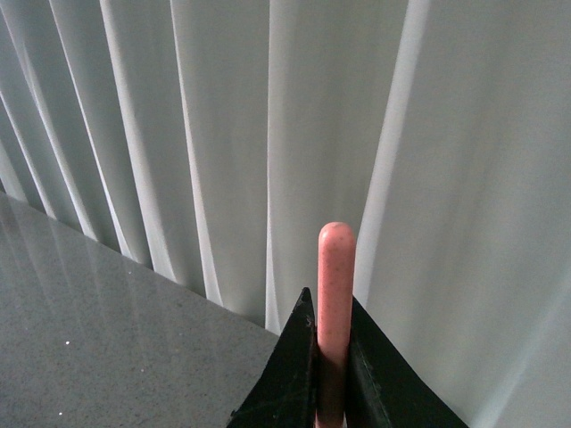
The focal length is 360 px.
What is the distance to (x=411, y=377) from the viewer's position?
67 mm

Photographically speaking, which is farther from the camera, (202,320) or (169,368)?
(202,320)

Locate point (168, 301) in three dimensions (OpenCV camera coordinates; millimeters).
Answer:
(-220, 157, 666)

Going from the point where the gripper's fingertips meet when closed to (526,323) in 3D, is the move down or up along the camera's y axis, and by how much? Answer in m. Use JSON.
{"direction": "down", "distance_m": 0.084}

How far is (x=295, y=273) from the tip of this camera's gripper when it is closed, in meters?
0.405

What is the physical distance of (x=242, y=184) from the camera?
0.512m

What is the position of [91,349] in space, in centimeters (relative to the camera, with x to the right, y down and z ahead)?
(-31.1, 21.0, 56.5)

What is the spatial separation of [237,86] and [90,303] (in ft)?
1.641

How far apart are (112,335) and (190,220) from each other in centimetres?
23.0

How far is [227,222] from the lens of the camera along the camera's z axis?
1.808 ft

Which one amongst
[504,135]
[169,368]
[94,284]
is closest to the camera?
[504,135]

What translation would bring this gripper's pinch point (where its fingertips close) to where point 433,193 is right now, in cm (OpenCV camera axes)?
(13.5, -4.7, 24.2)

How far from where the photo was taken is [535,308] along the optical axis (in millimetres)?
346

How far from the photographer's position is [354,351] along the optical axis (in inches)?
2.88

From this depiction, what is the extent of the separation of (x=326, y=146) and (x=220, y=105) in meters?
0.152

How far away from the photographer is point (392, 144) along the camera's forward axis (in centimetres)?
31.7

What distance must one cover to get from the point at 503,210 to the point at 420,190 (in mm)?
95

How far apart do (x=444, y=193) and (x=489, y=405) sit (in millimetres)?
279

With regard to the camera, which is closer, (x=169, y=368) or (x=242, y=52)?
(x=242, y=52)

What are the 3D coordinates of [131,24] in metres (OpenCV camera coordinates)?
(-0.209, -0.264, 0.479)

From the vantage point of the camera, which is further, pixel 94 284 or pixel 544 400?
pixel 94 284

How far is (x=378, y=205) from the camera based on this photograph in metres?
0.356

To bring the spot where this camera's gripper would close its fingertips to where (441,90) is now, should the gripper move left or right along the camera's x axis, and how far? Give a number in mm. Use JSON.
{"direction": "right", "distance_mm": 122}

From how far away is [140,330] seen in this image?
0.601 meters

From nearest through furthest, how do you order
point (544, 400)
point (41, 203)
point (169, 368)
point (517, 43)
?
point (517, 43)
point (544, 400)
point (169, 368)
point (41, 203)

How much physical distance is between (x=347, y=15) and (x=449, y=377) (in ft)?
1.533

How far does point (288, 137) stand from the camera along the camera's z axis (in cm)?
40.1
